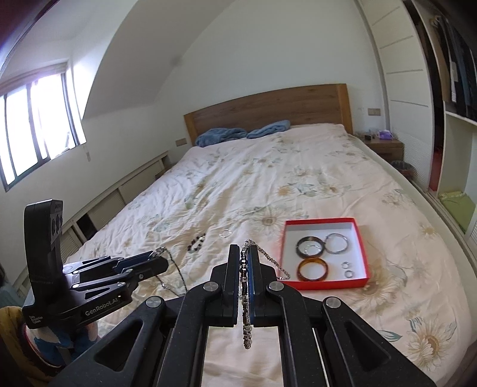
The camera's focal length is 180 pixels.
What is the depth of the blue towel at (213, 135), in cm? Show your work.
True span ≈ 49.4 cm
Edges: (195, 140), (244, 129)
Apparent span = sqrt((244 - 195)^2 + (140 - 129)^2) = 50 px
Depth = focal length * true span / apparent span = 180 * 49.4 / 50 = 177.8 cm
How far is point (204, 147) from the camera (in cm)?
169.4
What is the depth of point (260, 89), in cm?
168.5
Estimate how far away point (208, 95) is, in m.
1.83
